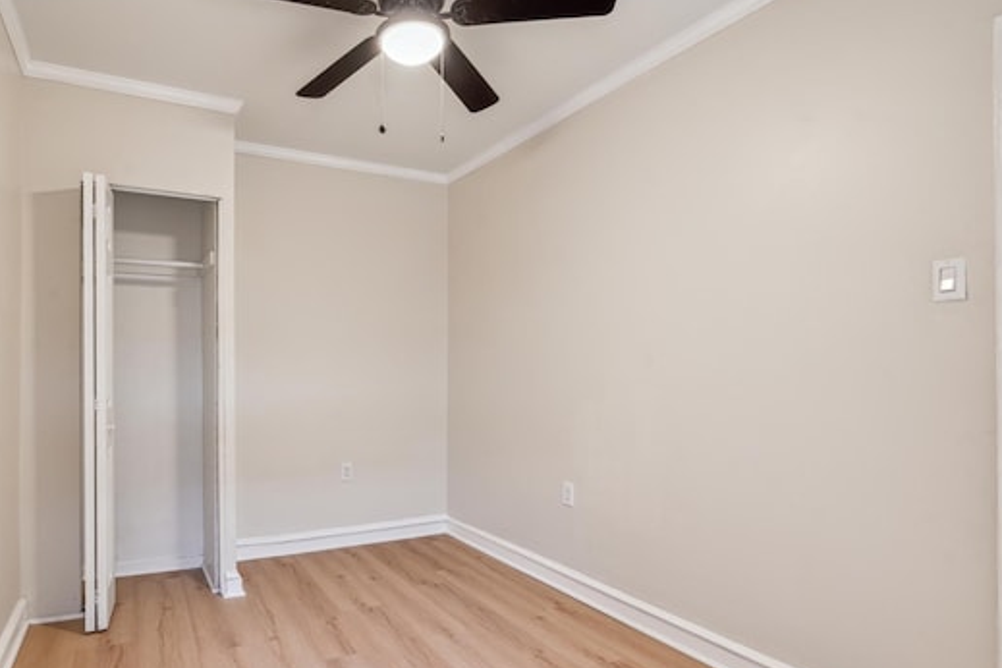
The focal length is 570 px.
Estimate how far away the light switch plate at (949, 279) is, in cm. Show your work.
Edges: (949, 258), (949, 301)
Real size ≈ 12.0 cm
Size in pixels = 301 - 258 = 43 px
Distance = focal length * real size / size in pixels = 570 * 12.0 / 43 = 159.1 cm
